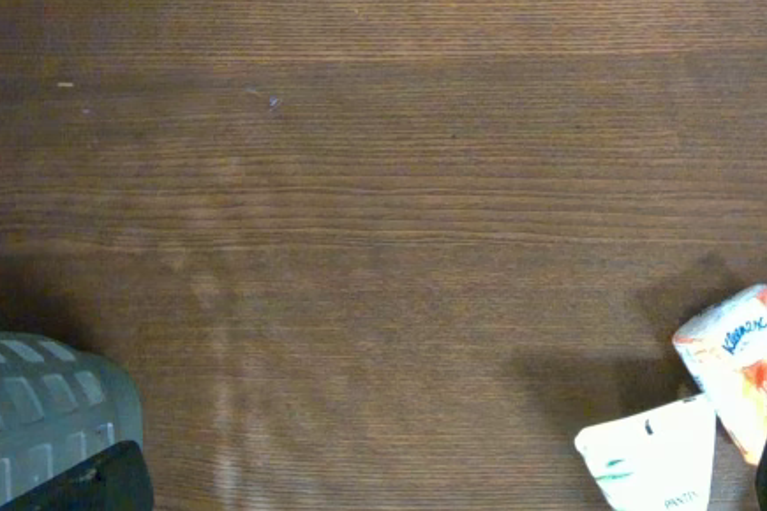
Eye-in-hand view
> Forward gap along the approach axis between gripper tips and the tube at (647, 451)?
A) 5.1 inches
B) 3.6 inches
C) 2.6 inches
A
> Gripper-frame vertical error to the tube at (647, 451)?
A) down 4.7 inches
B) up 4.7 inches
A
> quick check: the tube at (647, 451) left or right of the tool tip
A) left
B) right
B
